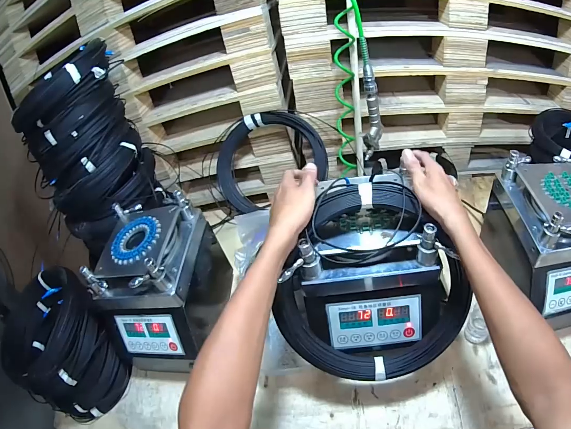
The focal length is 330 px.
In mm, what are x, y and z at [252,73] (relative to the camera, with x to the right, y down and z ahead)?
(-107, -395, 854)

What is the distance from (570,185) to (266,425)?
0.743m

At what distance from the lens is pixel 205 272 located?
2.416ft

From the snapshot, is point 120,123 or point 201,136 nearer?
point 120,123

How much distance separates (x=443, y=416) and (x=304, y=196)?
46.4 cm

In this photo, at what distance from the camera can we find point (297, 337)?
46.8 cm

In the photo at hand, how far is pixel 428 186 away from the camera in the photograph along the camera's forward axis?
407 millimetres

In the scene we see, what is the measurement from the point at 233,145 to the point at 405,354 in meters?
0.741

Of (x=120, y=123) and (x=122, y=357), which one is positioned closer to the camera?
(x=122, y=357)

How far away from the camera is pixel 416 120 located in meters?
1.002

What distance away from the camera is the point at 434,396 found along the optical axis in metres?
0.486

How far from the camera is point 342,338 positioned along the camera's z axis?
1.647ft

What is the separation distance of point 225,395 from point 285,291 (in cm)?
21.6

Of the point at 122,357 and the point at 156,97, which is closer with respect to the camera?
the point at 122,357

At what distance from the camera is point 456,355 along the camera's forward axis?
53.2 centimetres

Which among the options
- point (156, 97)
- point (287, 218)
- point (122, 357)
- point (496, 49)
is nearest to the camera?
point (287, 218)

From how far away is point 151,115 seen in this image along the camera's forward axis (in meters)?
0.961

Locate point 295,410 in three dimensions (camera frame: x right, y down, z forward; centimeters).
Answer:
(0.3, 36.8, 53.8)

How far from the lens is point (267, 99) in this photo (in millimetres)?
888

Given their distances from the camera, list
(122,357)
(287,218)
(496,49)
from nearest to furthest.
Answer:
(287,218)
(122,357)
(496,49)

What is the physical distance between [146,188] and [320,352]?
647 millimetres

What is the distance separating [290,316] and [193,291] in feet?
1.120

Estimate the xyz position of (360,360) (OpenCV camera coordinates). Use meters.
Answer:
(0.110, 0.228, 0.460)
